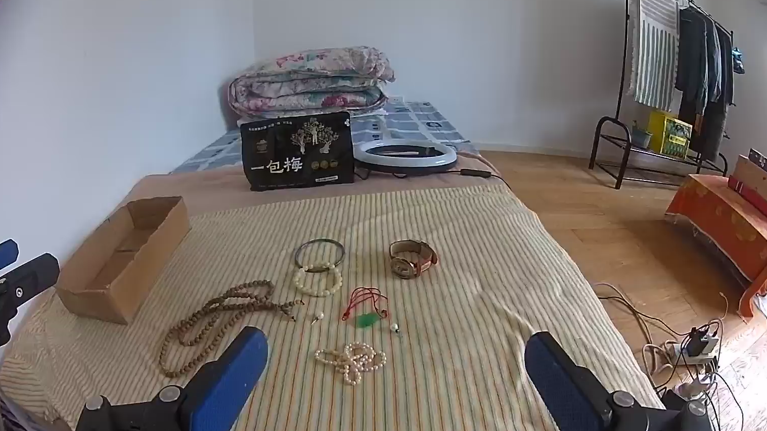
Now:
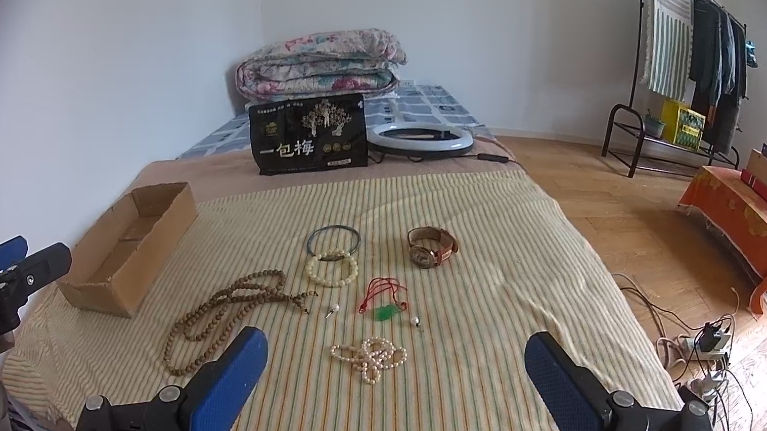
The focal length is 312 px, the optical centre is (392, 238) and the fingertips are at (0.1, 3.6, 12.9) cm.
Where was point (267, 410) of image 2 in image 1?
[255, 408]
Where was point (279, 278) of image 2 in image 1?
[268, 287]
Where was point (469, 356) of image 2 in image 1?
[445, 360]
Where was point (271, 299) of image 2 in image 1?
[260, 308]
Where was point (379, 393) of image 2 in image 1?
[359, 393]
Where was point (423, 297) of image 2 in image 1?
[403, 306]
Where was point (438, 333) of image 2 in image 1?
[416, 338]
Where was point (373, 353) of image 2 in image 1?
[355, 357]
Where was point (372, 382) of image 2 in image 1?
[353, 383]
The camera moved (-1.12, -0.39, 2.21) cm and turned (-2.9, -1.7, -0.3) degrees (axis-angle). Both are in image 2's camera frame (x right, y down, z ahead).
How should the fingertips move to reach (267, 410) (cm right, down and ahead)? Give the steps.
In image 1: (255, 408)
Lens distortion: too large to triangulate
Depth ≈ 21.8 cm
Right of the camera ≈ -10.6 cm
Down from the camera ≈ 14.4 cm
Offset = (right, down, depth) − fingertips = (-10.6, 14.4, 21.8) − (0.1, 3.6, 12.9) = (-10.7, 10.8, 8.9) cm
Between the fingers? no
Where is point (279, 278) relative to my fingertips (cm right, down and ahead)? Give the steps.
In image 1: (268, 287)
Lens distortion: small
Corrected for the turn = (268, 287) rotated by (2.9, 1.7, 0.3) degrees = (279, 270)
Parallax in y = 270 − 278 = -8 px, too small to triangulate
Depth ≈ 34.9 cm
Right of the camera ≈ -13.4 cm
Down from the camera ≈ 4.7 cm
Offset = (right, down, depth) − fingertips = (-13.4, 4.7, 34.9) − (0.1, 3.6, 12.9) = (-13.5, 1.1, 22.0) cm
Between the fingers? no
